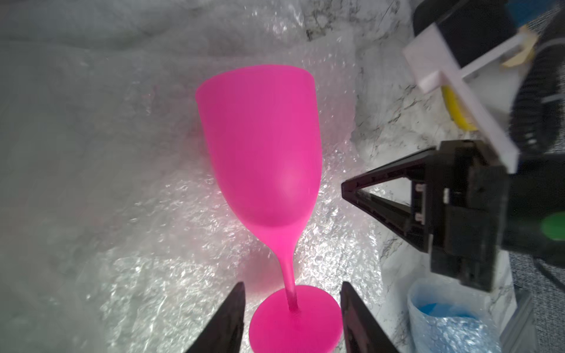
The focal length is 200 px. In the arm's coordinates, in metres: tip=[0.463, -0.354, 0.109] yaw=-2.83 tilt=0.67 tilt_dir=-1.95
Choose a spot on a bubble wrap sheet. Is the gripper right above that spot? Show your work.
Bubble wrap sheet: pixel (128, 250)
Where the gripper would land: (241, 241)
Gap right in the image ≈ -0.083 m
Gap up in the image ≈ 0.003 m
Image right, in the arm's axes = (cos(yaw), sin(yaw)) = (cos(-2.83), sin(-2.83)) = (-0.952, -0.307)
Image up, in the arm's axes = (-sin(yaw), cos(yaw)) = (0.307, -0.952)
Move = gap right × image right + gap up × image up = -0.083 × (-0.952, -0.307) + 0.003 × (0.307, -0.952) = (0.080, 0.023) m
Goal = tip + move = (0.463, -0.354) + (0.080, 0.023) = (0.543, -0.331) m
Length of the move = √(0.080² + 0.023²) = 0.083 m
Lined up (within 0.02 m)? 0.083 ≥ 0.02, so no
